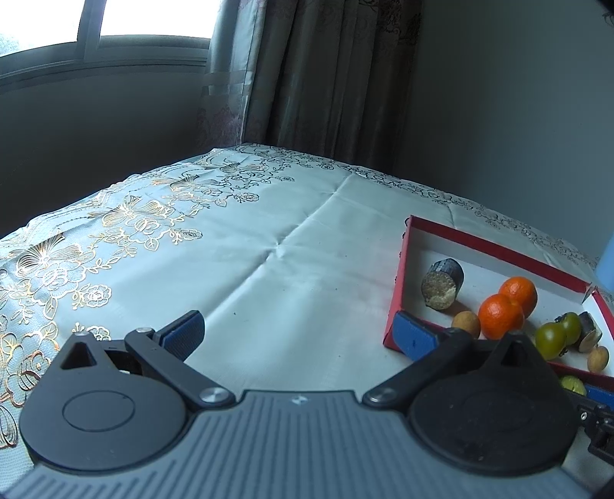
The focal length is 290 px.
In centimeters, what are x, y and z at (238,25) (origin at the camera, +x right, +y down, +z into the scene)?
(-16.0, -57.5, 58.1)

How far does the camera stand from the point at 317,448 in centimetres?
4.5

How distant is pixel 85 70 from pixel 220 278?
2.342 ft

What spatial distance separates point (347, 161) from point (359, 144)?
0.21 m

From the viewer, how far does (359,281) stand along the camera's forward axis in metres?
0.25

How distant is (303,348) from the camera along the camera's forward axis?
0.578ft

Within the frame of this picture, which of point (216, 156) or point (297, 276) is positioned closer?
point (297, 276)

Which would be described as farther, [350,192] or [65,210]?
[350,192]

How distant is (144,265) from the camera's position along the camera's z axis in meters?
0.22

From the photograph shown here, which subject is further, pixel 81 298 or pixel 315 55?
pixel 315 55

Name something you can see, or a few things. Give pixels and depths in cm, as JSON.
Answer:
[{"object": "table", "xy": [292, 269], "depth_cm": 25.0}]

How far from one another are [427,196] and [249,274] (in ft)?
1.41

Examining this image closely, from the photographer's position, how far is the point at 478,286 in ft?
0.87

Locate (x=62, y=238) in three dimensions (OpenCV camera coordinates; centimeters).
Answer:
(-24.4, -0.5, 22.1)

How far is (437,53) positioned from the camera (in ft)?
3.15

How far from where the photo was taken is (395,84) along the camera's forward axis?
1.08m

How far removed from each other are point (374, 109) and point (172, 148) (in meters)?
0.84

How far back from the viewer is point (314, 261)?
26.6 cm
